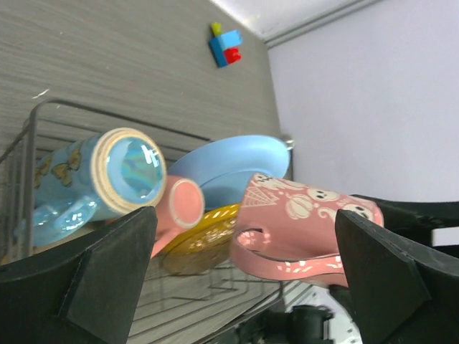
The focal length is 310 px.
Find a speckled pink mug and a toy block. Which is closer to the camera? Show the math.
Speckled pink mug: pixel (284, 247), depth ≈ 24.7 cm
Toy block: pixel (214, 43), depth ≈ 68.3 cm
Compare the depths: 24.7 < 68.3
Closer to the camera: speckled pink mug
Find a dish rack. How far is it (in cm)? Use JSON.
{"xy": [185, 313], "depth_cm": 49.1}
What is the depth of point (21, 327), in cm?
6.2
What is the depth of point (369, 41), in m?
0.852
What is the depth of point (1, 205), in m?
0.310
